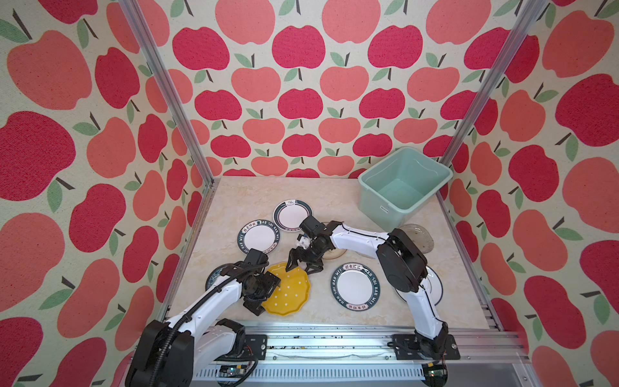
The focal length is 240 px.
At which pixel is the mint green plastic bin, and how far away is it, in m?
(388, 192), 1.192 m
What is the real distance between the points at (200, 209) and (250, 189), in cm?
26.9
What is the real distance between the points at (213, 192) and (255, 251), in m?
0.638
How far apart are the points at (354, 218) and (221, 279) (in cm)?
66.5
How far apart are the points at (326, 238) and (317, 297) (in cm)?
27.2
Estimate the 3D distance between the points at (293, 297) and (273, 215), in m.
0.375
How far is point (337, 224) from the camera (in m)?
0.725
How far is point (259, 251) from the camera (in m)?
0.710
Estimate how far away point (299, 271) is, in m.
0.905
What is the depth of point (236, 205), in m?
1.132
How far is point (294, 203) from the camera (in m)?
1.123
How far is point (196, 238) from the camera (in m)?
1.033
